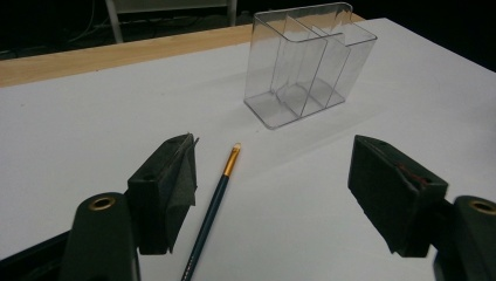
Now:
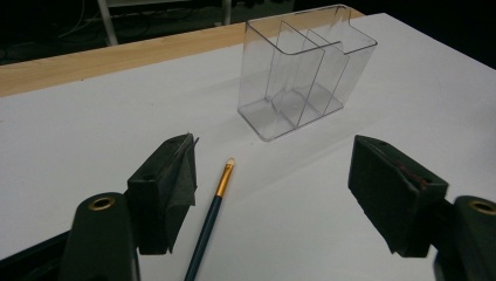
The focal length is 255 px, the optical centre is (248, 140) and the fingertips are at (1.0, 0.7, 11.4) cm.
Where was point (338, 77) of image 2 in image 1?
[339, 71]
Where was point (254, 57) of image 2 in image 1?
[260, 50]
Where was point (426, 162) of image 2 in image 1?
[425, 154]
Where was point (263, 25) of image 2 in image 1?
[270, 17]
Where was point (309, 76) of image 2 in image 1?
[311, 70]
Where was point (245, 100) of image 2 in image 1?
[250, 92]
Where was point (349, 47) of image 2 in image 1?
[350, 40]
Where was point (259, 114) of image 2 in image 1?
[264, 105]
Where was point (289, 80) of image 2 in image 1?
[293, 74]
